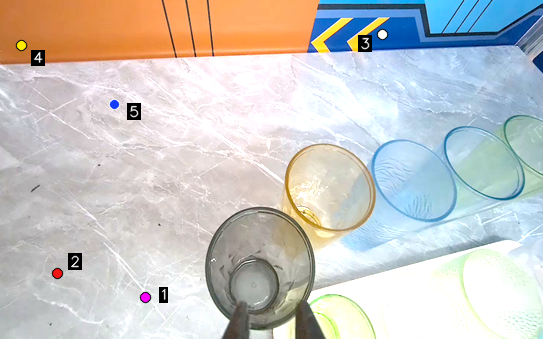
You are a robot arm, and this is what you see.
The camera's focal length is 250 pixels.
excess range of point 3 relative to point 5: 0.146 m
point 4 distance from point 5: 0.201 m
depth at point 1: 0.298 m
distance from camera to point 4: 0.442 m
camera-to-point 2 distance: 0.300 m
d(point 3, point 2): 0.687 m
